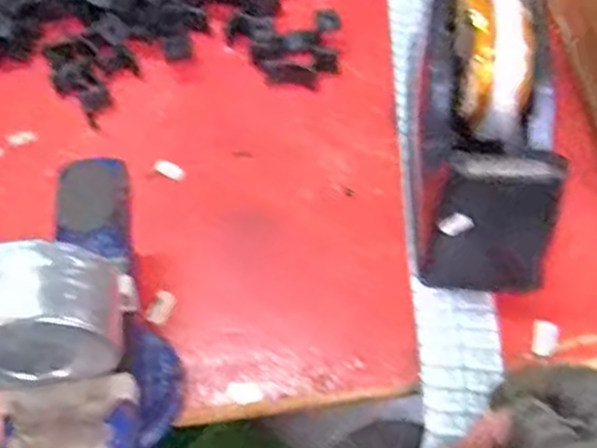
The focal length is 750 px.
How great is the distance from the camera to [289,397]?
39.7 centimetres

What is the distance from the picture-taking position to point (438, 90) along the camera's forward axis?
1.388ft

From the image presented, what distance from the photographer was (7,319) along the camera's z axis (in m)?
0.268

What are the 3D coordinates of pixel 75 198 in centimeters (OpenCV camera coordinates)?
(-11.5, -1.3, 38.5)

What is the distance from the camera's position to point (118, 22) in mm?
532

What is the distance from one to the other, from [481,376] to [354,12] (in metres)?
0.290

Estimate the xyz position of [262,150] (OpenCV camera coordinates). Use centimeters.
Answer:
(-2.4, -4.9, 49.6)

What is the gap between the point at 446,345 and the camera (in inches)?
15.92

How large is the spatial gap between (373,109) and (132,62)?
174mm

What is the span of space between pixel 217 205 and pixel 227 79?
0.350ft

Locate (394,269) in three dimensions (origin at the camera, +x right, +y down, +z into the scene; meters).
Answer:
(0.055, 0.026, 0.436)

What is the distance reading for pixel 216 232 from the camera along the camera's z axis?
0.459m

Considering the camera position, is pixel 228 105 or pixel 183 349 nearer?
pixel 183 349

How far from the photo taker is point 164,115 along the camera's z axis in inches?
20.18

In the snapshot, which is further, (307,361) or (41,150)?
(41,150)

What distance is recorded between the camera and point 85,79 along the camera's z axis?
1.701 ft

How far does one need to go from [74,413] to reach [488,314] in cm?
22.6

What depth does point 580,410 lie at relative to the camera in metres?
0.336

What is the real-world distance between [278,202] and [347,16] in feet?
0.560

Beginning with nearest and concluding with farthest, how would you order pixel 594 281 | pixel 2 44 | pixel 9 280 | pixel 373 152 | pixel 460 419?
pixel 9 280 < pixel 460 419 < pixel 594 281 < pixel 373 152 < pixel 2 44

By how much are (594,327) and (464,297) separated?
7.1cm

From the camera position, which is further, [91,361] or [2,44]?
[2,44]

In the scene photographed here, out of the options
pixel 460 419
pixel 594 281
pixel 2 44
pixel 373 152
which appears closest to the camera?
pixel 460 419
